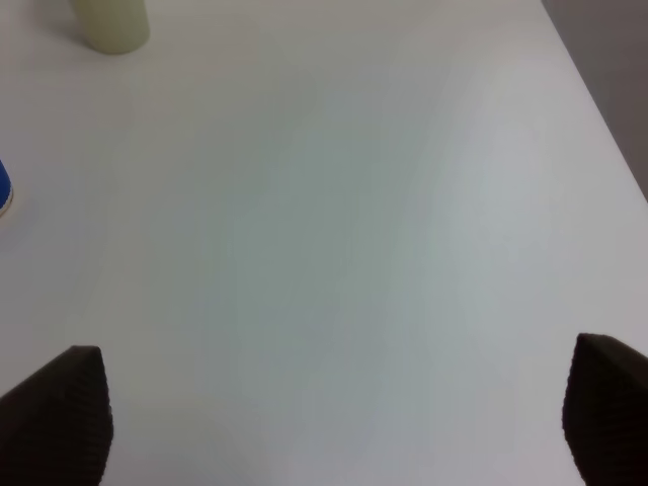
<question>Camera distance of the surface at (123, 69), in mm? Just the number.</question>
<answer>508</answer>
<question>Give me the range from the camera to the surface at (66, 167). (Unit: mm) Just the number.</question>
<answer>437</answer>
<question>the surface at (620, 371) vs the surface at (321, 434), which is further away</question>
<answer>surface at (321, 434)</answer>
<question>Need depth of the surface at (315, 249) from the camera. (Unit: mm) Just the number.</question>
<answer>399</answer>
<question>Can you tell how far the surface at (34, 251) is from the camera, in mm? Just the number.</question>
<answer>391</answer>
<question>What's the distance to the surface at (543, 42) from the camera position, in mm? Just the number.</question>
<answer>551</answer>
